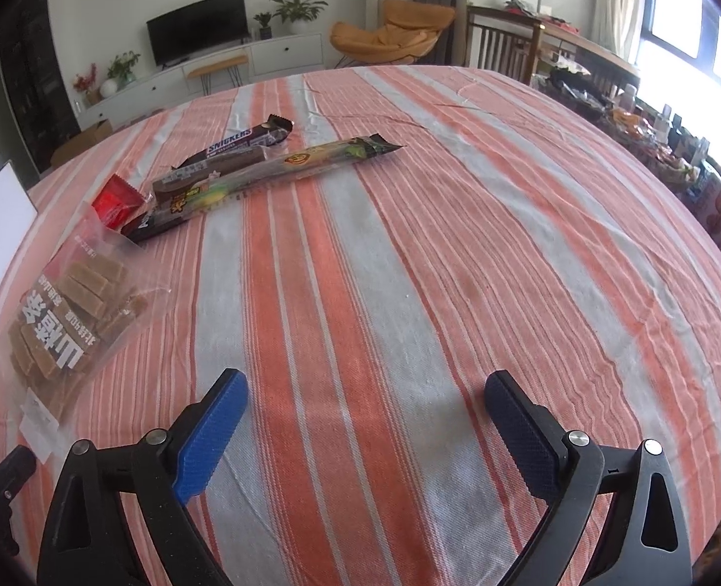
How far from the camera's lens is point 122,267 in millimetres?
135

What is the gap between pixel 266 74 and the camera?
1980 mm

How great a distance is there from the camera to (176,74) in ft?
5.516

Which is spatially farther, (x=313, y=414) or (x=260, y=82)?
(x=260, y=82)

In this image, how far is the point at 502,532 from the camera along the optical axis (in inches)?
3.03

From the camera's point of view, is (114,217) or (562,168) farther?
(562,168)

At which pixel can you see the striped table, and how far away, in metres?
(415, 268), 0.150 metres

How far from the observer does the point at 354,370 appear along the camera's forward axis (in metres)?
0.120

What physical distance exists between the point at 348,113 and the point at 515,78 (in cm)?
181.2

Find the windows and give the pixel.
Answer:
(697, 26)

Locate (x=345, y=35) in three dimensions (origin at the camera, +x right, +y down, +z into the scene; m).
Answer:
(-0.095, -1.631, 1.422)

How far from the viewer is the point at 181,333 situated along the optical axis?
0.427ft

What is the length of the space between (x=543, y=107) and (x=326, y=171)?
384 millimetres

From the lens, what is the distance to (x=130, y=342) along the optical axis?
12.7cm

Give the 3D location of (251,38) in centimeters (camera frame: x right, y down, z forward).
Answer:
(-92.7, -214.5, 178.4)

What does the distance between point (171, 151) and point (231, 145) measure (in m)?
0.113

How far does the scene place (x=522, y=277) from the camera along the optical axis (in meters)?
0.146

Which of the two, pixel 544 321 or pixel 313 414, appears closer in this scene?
pixel 313 414

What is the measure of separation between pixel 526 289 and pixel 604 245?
0.092 m
